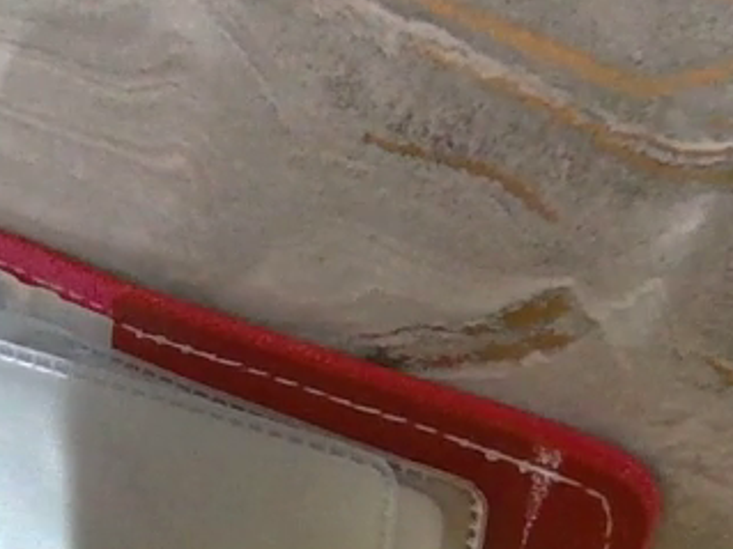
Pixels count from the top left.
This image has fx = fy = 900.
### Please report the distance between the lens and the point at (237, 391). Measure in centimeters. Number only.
9.4

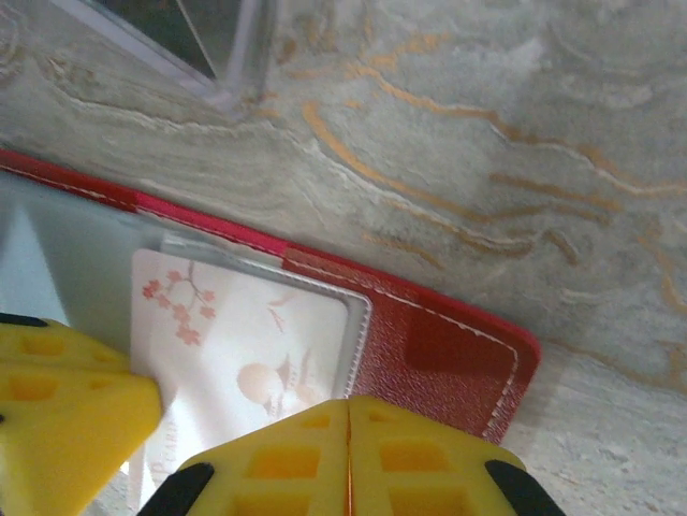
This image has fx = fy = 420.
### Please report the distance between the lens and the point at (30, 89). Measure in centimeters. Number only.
10.8

